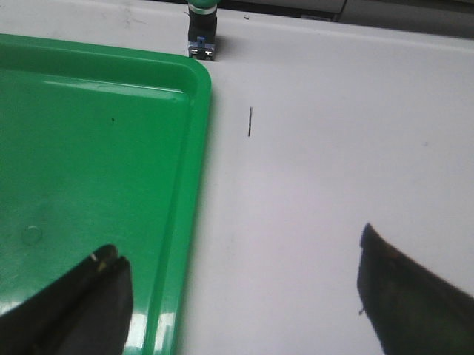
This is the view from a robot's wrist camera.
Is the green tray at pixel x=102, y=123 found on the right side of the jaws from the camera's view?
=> nope
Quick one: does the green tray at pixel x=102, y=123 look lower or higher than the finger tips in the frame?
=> higher
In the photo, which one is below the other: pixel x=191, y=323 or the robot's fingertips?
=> pixel x=191, y=323
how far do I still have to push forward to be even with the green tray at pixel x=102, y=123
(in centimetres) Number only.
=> 25.5
